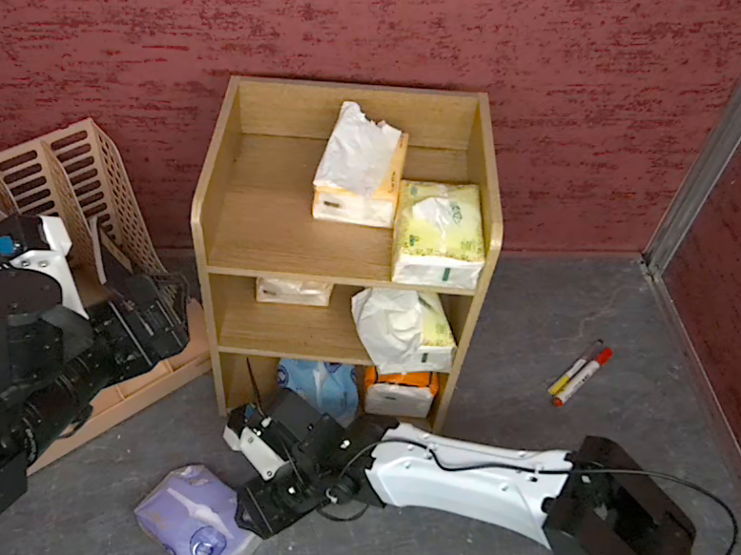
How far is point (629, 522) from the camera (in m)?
0.529
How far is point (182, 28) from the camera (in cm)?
94.0
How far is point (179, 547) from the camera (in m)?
0.850
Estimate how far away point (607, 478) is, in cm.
53.5
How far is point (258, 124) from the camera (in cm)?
91.9
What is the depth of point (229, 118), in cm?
82.0
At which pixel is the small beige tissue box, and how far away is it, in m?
(298, 292), 0.907 m
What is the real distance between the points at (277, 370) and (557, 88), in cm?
58.7
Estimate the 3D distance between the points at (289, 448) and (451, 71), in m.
0.613
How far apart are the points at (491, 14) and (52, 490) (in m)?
0.878
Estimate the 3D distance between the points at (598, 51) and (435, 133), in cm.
29.4
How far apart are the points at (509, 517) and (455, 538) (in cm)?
39.4
